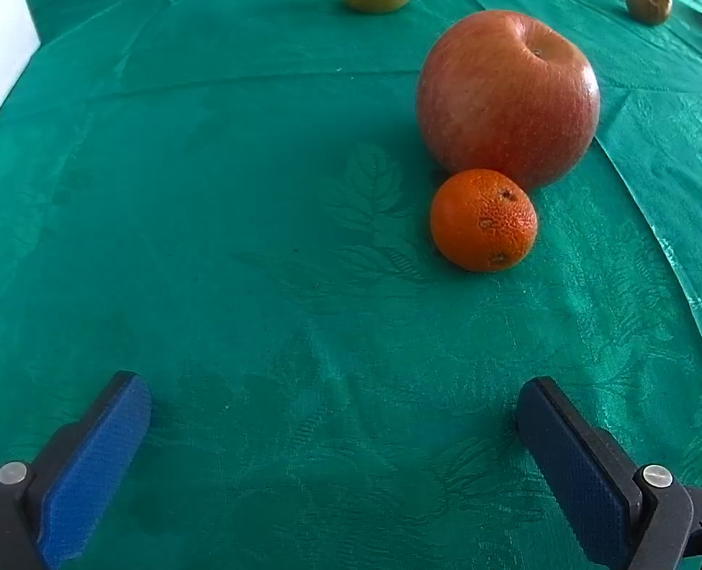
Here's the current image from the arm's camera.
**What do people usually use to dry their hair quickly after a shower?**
A hair dryer

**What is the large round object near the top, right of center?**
A red apple

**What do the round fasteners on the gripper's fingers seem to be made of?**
Shiny metal

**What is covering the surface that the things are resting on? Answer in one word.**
Tablecloth

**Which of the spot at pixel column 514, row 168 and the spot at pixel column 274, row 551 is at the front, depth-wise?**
the spot at pixel column 274, row 551

